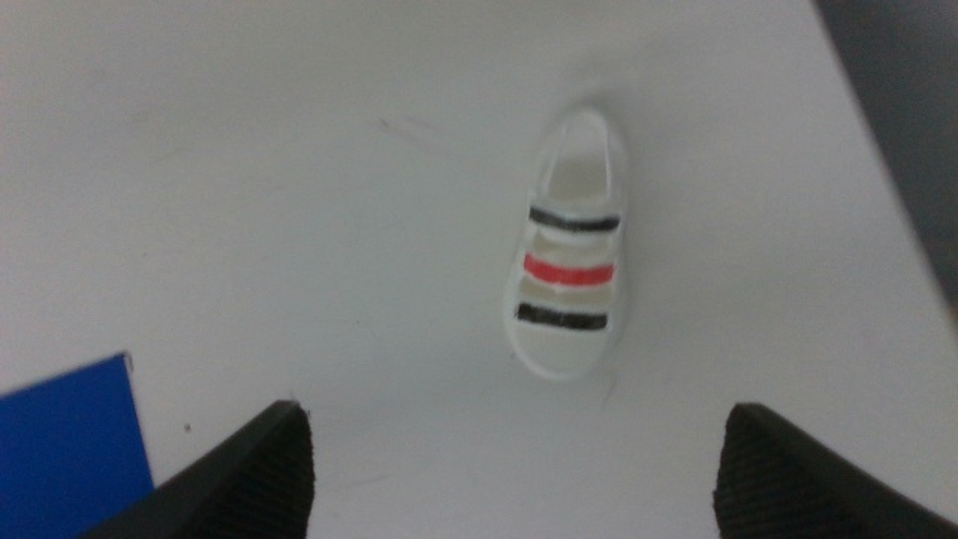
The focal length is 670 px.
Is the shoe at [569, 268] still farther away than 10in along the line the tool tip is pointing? No
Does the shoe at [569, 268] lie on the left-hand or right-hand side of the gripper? Right for the shoe at [569, 268].
